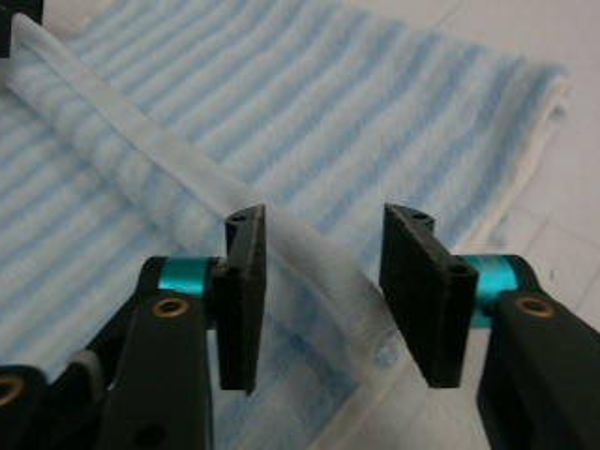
Q: If I'm looking through this camera, how far away is point <332, 79>?
1) 410 mm
2) 199 mm
3) 842 mm
A: 2)
Q: Find the depth of point <595, 306>.
1) 271 mm
2) 126 mm
A: 2)
Q: depth check: point <409, 64> vs point <57, 34>, which is farther
1) point <57, 34>
2) point <409, 64>
A: 1)
Q: What is the depth value of point <158, 323>?
1) 60 mm
2) 285 mm
3) 131 mm
4) 619 mm
A: 1)
Q: How much distance separates the camera from point <29, 192>?
1) 51 mm
2) 179 mm
3) 78 mm
4) 118 mm
A: 2)
Q: What's the depth of point <36, 64> in this frame?
1) 396 mm
2) 112 mm
3) 210 mm
4) 59 mm
A: 3)
Q: What's the length of the vector from point <332, 79> to point <29, 192>?
1) 151 mm
2) 83 mm
3) 46 mm
A: 1)
